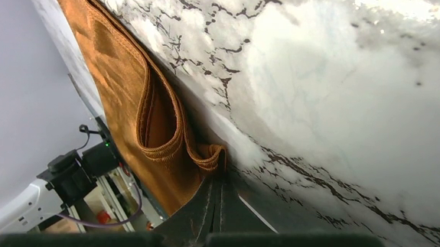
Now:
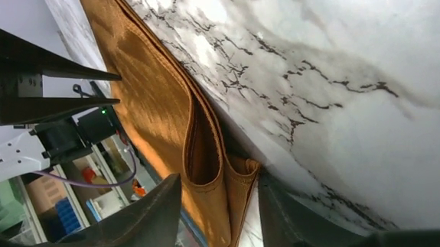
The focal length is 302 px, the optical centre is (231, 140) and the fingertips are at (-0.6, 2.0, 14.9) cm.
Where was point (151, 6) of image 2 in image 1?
[112, 8]
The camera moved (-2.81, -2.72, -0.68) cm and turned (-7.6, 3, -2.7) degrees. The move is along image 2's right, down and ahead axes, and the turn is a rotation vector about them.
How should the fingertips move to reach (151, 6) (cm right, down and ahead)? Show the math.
Match in image 1: (112, 8)
Lens distortion: small
With the camera's turn undone = (112, 8) rotated by (7.6, -3, 2.7) degrees = (92, -53)
Parallax in x = 92 − 151 = -59 px
Pixels from centre = 92 − 231 = -139 px
Depth = (focal length × move right − pixels from centre × move ahead) / parallax = (302 × (-2.81) − (-139) × (-0.68)) / (-59) = (-848.62 − 94.52) / (-59) = -943.14 / (-59) = 16.0 cm
Right of the camera = (x − centre x) × depth / focal length = (151 − 231) × 16.0 / 302 = -4.2 cm
Down from the camera = (y − centre y) × depth / focal length = (6 − 140) × 16.0 / 302 = -7.1 cm
From the fingertips = (right, down, depth) − fingertips = (-4.2, -7.1, 16.0) − (-0.6, 2.0, 14.9) = (-3.6, -9.1, 1.1) cm
Is that point where the fingertips would close? no
